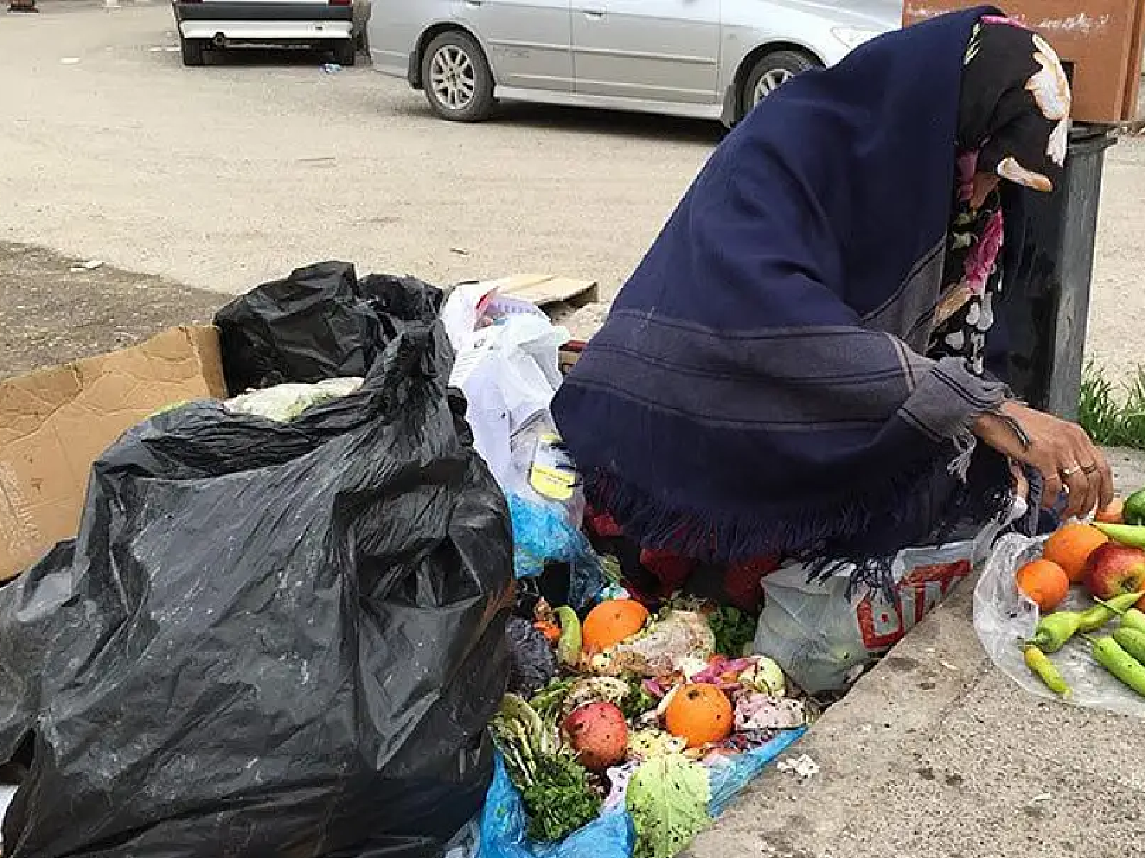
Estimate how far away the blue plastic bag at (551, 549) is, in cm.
286.5
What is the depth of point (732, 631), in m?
2.746
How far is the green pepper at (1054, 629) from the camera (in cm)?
240.2
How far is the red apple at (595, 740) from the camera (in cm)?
234.2
